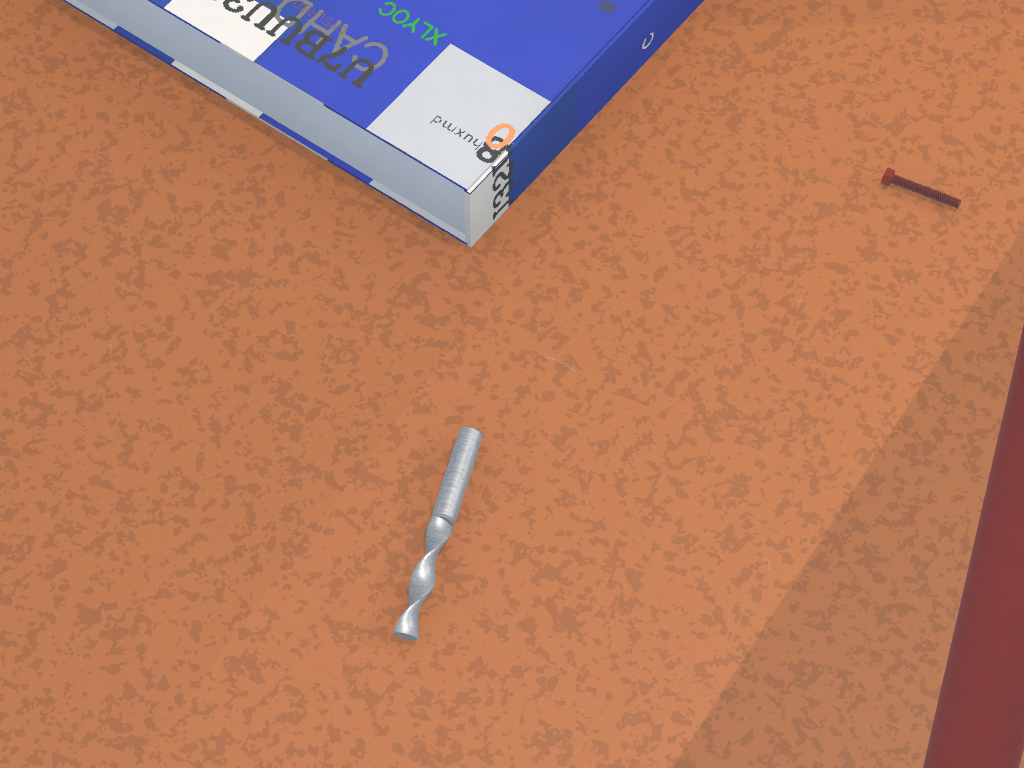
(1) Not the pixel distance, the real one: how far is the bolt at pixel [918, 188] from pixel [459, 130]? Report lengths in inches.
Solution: 5.1
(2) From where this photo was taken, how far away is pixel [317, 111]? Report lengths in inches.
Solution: 35.9
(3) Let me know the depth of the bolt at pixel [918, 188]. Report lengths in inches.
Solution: 36.0
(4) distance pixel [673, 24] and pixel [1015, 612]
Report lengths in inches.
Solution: 15.9
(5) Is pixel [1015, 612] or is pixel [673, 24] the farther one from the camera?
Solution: pixel [673, 24]
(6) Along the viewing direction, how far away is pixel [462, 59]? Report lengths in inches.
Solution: 35.9
